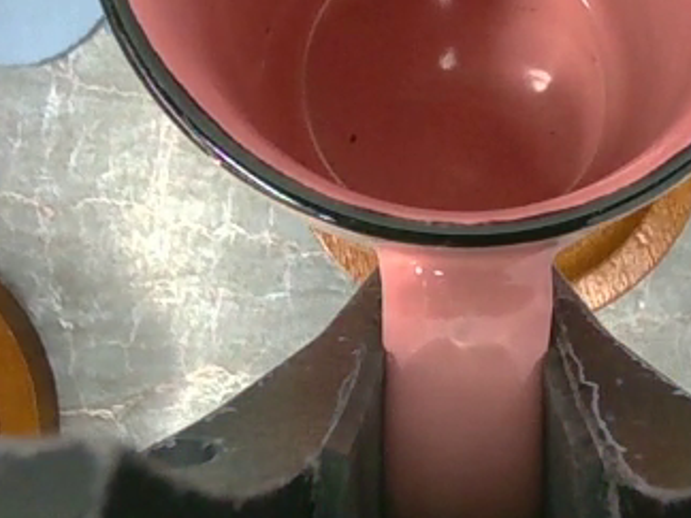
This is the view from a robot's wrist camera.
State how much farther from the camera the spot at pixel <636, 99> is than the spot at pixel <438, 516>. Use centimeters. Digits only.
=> 2.6
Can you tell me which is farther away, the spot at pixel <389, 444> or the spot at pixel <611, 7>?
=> spot at pixel <611, 7>
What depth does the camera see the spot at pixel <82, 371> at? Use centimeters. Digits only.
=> 26.3
